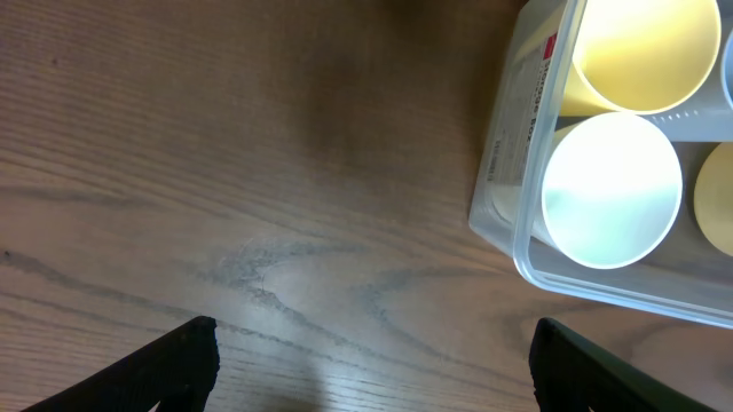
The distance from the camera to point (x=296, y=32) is 24.4 cm.
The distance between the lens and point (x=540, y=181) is 16.3 cm.
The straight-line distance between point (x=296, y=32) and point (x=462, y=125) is 12.8 cm.
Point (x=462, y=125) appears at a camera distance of 26.3 cm.
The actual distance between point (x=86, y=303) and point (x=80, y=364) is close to 4.3 cm.
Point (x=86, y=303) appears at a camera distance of 24.8 cm.
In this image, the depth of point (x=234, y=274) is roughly 25.6 cm.
